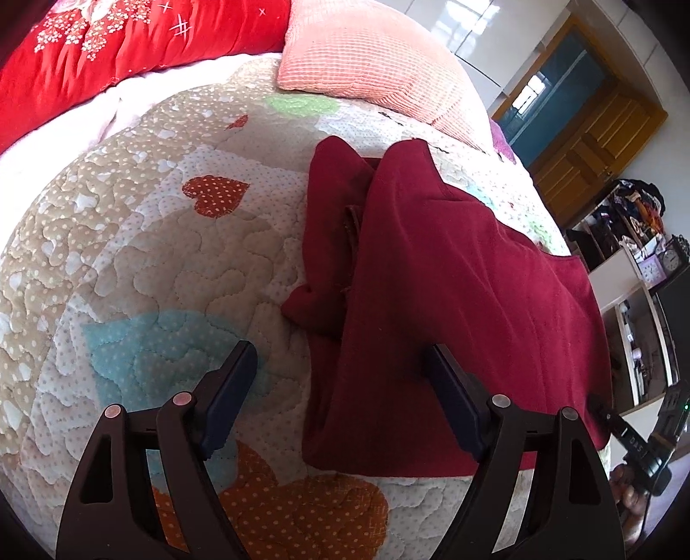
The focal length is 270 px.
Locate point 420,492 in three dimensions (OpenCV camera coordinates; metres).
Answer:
(0.041, 0.110, 0.103)

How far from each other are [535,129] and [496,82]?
1390mm

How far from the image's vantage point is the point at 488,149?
1.353 ft

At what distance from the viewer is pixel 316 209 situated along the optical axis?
0.158m

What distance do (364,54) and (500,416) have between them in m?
0.374

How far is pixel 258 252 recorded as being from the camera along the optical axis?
0.481 ft

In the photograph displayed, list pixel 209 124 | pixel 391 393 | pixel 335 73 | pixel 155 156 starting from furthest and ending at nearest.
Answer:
1. pixel 335 73
2. pixel 209 124
3. pixel 155 156
4. pixel 391 393

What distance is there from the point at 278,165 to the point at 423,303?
154mm

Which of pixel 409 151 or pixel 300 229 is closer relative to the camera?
pixel 300 229

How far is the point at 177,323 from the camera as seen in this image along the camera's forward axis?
0.109 m

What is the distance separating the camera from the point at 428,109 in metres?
0.344

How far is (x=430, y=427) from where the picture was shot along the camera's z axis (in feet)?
0.355

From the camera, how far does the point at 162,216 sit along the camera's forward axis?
13.3cm

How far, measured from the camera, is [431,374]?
0.357 feet

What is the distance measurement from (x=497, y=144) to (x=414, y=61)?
1.354 ft

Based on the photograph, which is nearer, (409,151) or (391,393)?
(391,393)

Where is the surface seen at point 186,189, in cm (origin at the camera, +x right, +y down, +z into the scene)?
(-10.4, -6.3, 15.0)

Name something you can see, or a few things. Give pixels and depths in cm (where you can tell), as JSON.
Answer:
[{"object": "quilted bedspread", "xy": [142, 259], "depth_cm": 11.5}, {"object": "red quilt", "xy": [108, 48]}, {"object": "peach pillow", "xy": [371, 65], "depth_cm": 25.4}]
